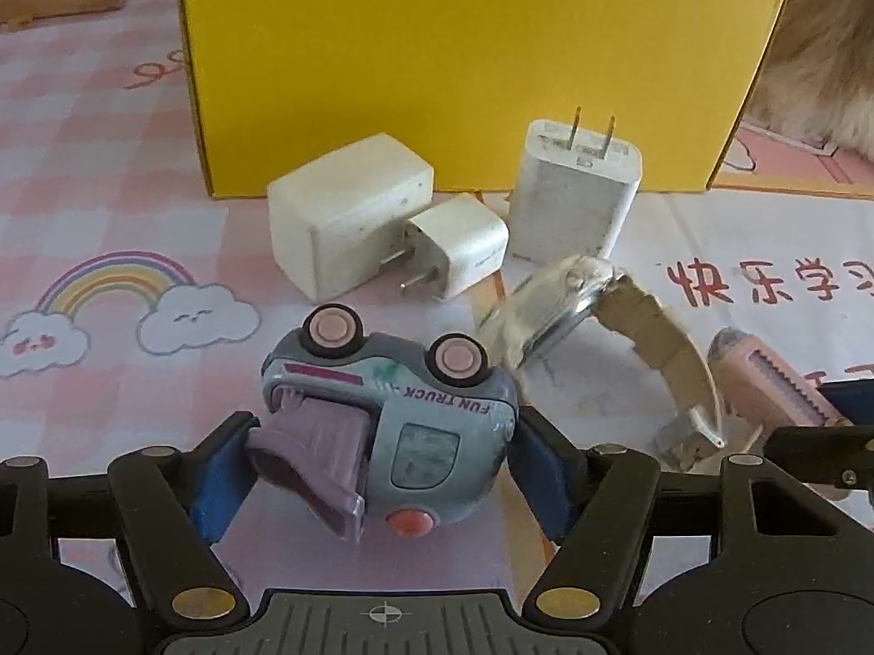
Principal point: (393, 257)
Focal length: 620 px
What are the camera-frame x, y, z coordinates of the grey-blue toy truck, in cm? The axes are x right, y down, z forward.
(0.6, 3.2, 12.3)
